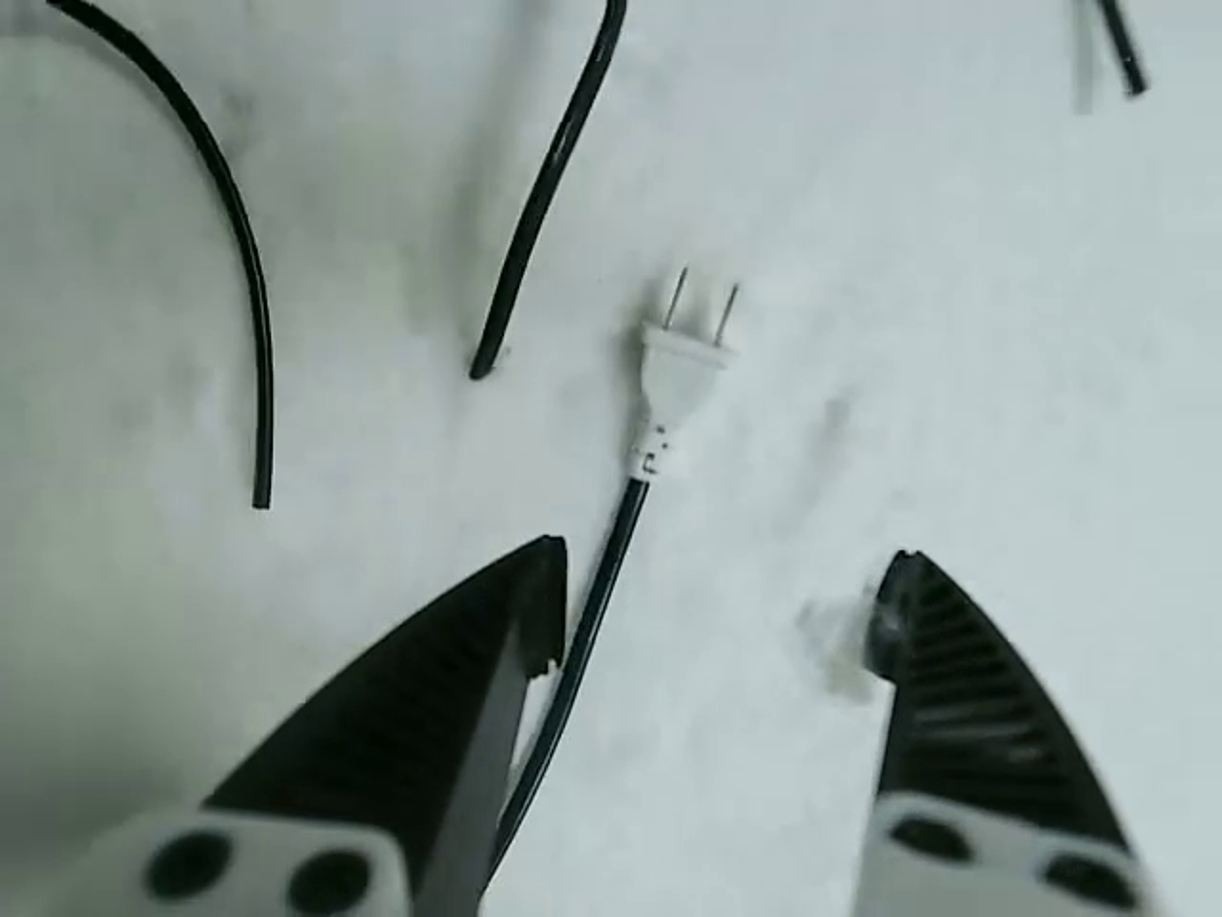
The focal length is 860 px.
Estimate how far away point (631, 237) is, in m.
0.217
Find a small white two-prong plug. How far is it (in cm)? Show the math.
Pixel: (680, 367)
Edges: (641, 373), (715, 381)
Size in the image = √((715 − 641)² + (381 − 373)²) = 74 px
True size ≈ 1.9 cm
Depth = focal length × true size ÷ size in the image = 860 × 1.9 ÷ 74 = 22.1 cm
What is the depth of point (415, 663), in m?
0.105
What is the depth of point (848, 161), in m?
0.221
